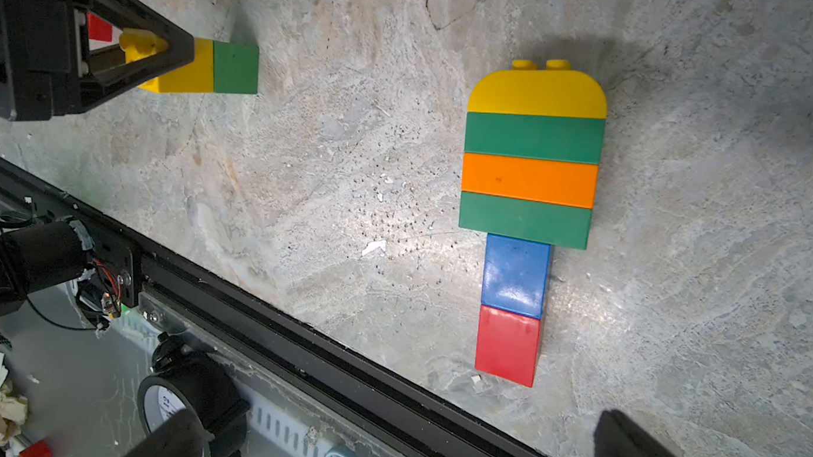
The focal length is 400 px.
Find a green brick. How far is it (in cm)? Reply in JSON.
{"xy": [537, 222], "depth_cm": 19.6}
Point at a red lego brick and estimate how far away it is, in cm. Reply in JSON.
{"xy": [509, 332], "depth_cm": 21.4}
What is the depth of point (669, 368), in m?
0.210
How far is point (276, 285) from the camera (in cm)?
33.4
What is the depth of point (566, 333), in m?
0.231
